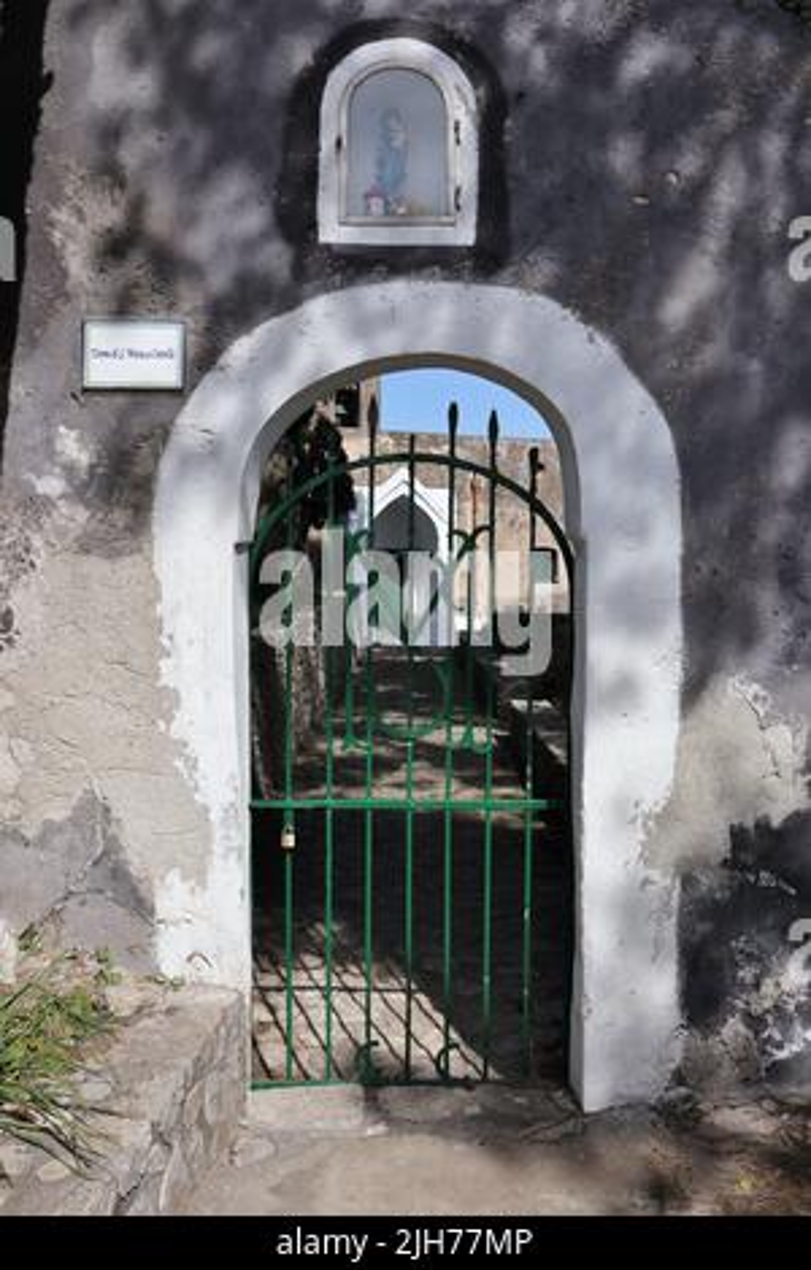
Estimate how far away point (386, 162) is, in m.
3.701
